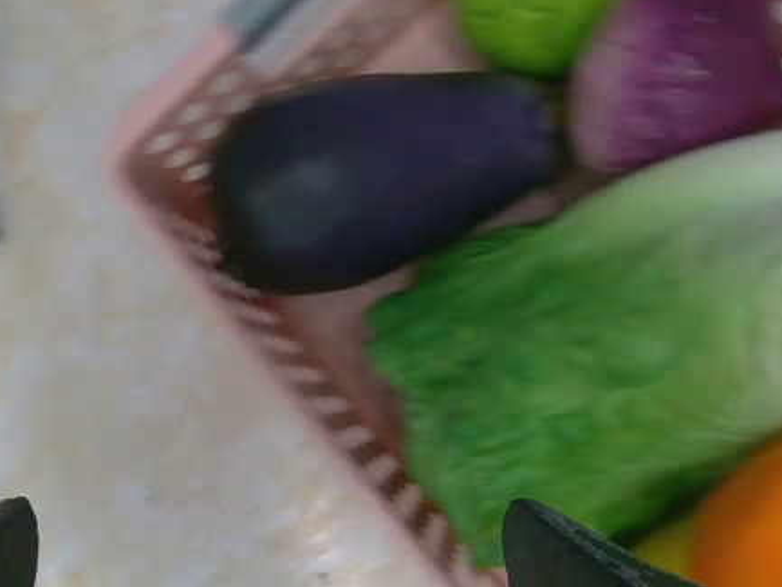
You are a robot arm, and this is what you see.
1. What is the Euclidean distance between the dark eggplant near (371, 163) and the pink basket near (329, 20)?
2.2 inches
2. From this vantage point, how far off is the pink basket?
10.7 inches
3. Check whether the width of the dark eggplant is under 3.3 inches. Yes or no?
yes
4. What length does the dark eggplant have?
4.9 inches
